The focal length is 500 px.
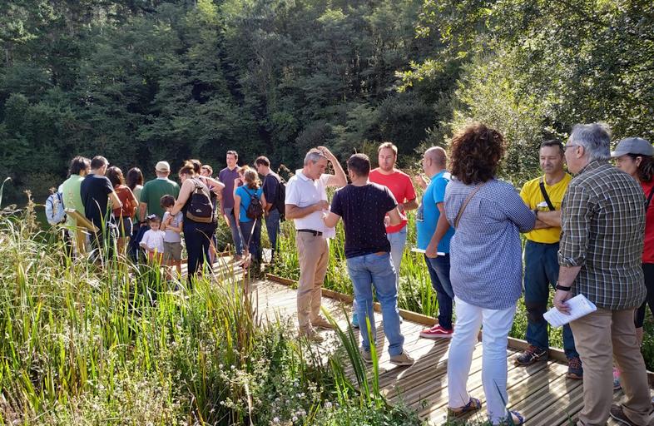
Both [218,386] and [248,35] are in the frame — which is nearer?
[218,386]

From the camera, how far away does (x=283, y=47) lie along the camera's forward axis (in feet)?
112

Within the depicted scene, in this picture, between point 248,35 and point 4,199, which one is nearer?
point 4,199

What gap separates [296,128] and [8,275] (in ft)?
99.2

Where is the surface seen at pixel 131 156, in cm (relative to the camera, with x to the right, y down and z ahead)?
(-1350, -394, 3491)

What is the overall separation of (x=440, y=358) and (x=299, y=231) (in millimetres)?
1542

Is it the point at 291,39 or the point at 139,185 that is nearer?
the point at 139,185

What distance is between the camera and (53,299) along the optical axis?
3346mm

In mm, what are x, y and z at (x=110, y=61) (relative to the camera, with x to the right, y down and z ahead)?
(-14914, -10391, 34719)

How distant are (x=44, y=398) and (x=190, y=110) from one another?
33235 millimetres

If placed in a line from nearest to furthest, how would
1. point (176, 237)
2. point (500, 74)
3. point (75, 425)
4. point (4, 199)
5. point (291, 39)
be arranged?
point (75, 425)
point (176, 237)
point (500, 74)
point (4, 199)
point (291, 39)

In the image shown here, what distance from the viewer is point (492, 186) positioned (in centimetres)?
271

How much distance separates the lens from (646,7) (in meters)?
4.34

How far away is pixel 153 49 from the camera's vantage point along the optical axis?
36312 millimetres

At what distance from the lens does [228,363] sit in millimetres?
3154

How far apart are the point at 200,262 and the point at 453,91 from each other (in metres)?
20.0

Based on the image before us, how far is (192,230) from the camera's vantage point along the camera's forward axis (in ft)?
18.0

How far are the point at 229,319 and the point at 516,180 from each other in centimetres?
891

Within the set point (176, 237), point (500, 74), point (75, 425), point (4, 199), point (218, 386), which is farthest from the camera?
point (4, 199)

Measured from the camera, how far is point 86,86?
34312 mm

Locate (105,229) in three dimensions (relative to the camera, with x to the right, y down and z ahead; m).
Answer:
(-1.62, 0.12, 3.68)

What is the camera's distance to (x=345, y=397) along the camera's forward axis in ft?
8.73

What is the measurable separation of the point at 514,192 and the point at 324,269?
2179mm
